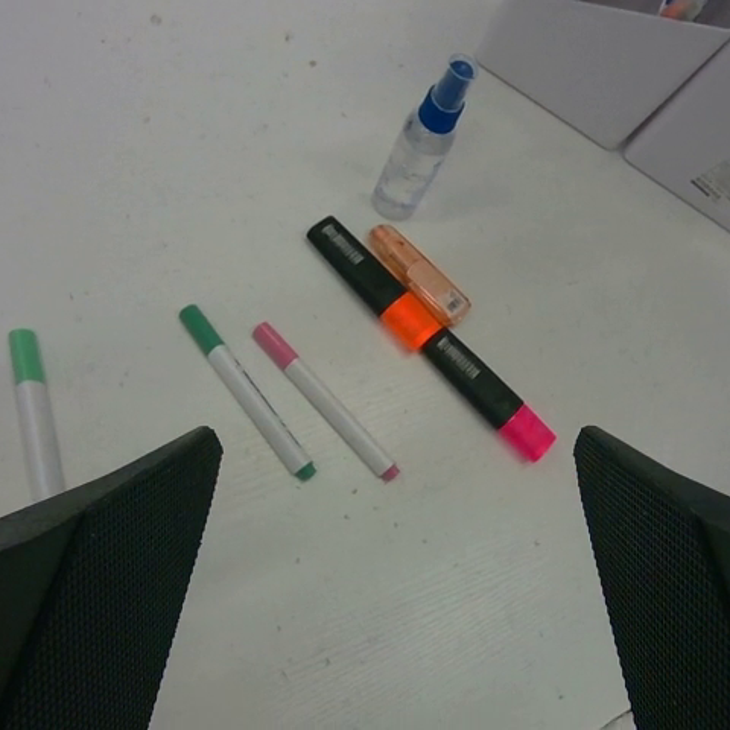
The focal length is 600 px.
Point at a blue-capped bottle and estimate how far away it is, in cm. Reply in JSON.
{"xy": [425, 140], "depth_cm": 34.4}
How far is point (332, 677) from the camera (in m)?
0.319
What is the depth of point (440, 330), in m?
0.391
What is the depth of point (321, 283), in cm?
38.6
